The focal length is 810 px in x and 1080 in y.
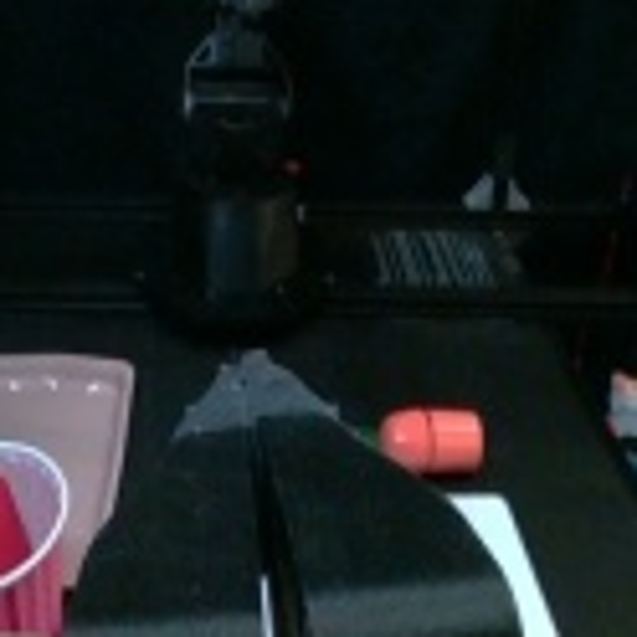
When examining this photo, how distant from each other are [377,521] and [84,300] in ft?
1.980

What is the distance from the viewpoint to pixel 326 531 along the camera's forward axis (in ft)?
0.301

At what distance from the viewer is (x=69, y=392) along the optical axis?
1.898 feet

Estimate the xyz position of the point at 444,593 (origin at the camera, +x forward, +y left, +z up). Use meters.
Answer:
(0.079, -0.012, -0.020)

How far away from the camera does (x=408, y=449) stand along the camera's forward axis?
530 mm

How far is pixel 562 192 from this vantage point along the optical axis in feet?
2.792

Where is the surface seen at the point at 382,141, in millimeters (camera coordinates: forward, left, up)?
(807, -62, 132)

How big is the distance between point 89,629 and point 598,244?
2.671ft

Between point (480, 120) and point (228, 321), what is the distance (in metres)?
0.335

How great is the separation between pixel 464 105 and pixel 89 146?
0.375 metres

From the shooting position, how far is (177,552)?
0.086m

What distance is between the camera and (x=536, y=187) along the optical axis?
85.1cm

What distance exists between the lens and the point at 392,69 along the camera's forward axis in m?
0.783

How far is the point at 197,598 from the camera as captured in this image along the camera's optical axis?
0.079 metres

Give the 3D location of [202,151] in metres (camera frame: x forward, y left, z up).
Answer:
(0.626, 0.091, 0.099)

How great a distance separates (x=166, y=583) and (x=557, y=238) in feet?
2.587

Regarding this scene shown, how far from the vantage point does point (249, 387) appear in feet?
0.442

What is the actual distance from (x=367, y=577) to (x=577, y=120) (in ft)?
2.631
